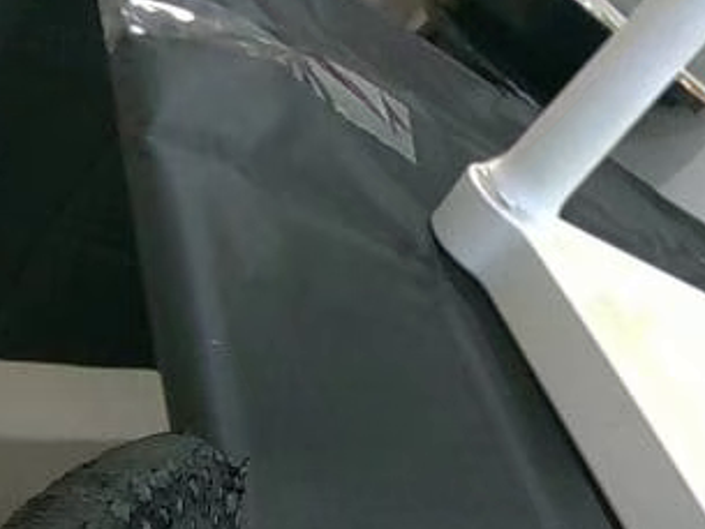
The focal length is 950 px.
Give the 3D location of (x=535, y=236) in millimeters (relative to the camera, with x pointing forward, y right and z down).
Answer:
(455, 89, -13)

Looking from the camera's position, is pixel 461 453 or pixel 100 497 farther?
pixel 461 453

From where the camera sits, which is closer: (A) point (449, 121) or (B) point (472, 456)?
(B) point (472, 456)

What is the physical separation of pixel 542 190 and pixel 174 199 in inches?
7.30

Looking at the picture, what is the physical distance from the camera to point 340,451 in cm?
31.3

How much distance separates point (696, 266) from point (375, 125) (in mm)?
425

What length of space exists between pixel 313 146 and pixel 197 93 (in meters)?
0.064

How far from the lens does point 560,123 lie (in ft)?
1.482

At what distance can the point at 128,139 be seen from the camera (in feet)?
1.303

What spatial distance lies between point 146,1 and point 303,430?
0.252 metres

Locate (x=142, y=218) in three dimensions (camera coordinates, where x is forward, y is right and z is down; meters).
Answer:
(0.363, -0.076, -0.016)

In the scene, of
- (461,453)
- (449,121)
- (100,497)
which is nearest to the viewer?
(100,497)

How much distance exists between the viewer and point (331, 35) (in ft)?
2.005

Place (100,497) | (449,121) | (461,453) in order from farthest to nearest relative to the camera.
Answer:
1. (449,121)
2. (461,453)
3. (100,497)

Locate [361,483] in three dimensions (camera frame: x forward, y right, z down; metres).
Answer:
(0.306, 0.003, 0.072)

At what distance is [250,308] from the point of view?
0.345 m

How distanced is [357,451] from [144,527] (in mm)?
243

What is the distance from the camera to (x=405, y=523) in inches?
11.95

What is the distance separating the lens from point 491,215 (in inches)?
17.99

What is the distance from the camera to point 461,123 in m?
0.655

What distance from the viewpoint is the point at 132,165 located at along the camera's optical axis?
1.267ft

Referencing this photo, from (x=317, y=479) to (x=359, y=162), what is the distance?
9.36 inches
